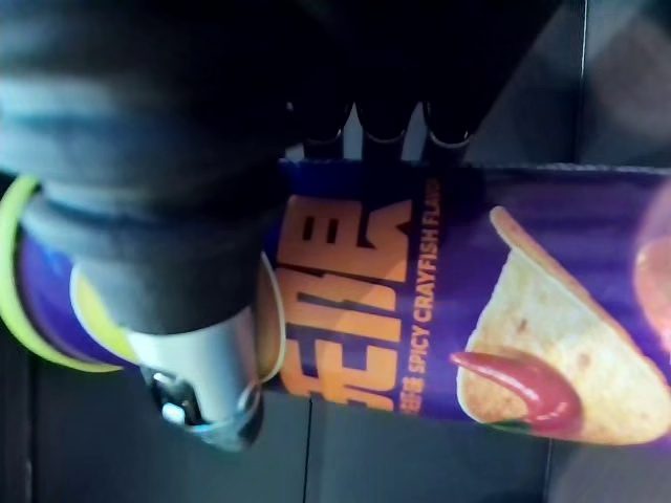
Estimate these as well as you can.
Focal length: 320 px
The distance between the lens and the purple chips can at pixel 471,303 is 76mm.
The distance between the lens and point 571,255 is 72mm.
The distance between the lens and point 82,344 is 96mm.
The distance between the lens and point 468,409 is 80mm.
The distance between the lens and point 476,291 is 75mm.
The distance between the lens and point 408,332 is 77mm.
